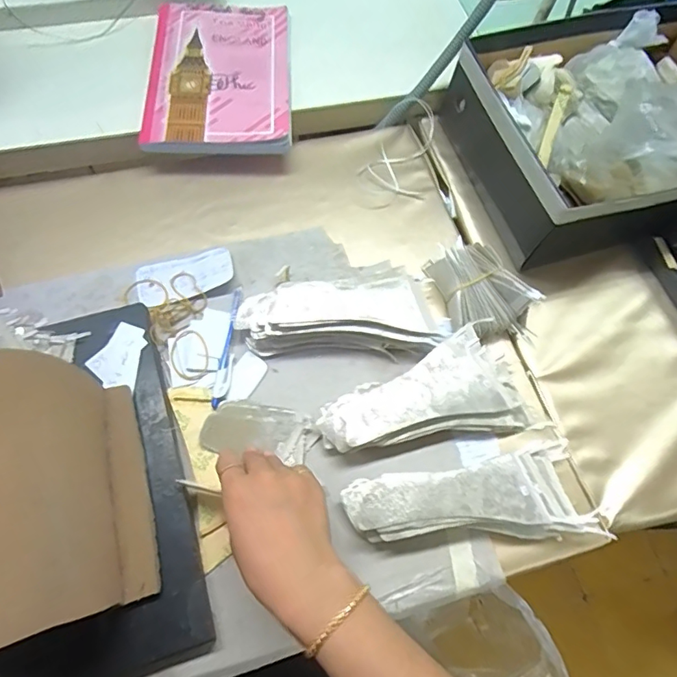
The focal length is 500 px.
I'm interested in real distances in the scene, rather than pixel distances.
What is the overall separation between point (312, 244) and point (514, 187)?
0.788 feet

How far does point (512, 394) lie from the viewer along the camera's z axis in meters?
0.48

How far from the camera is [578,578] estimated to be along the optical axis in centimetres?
110.6

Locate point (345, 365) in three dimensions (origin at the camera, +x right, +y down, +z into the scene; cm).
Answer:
(0.7, 2.7, 51.4)

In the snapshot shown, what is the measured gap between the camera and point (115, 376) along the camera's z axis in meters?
0.46

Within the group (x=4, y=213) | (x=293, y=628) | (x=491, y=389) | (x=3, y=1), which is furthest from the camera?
(x=3, y=1)

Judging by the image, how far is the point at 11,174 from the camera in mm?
570

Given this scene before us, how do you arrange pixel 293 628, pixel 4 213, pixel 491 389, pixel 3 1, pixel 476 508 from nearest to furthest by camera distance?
pixel 293 628, pixel 476 508, pixel 491 389, pixel 4 213, pixel 3 1

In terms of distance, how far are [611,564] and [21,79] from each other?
140.5 cm

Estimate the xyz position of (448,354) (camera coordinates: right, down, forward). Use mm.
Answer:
(105, 15, 481)

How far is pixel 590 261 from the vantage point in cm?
58.0

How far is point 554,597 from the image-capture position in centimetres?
109.5

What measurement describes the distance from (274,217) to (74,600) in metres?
0.41

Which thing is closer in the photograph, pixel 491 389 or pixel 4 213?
pixel 491 389

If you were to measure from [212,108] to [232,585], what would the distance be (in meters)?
0.50

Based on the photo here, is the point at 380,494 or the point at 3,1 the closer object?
the point at 380,494

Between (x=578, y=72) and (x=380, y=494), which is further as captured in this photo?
(x=578, y=72)

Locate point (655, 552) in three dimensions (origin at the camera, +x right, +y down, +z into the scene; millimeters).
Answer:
(687, 463, 1111)

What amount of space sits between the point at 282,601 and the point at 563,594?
1.01 meters

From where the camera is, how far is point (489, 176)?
60.5cm

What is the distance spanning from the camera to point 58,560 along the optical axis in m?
0.31

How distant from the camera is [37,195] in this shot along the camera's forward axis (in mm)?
563

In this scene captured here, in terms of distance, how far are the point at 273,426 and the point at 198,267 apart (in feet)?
0.64
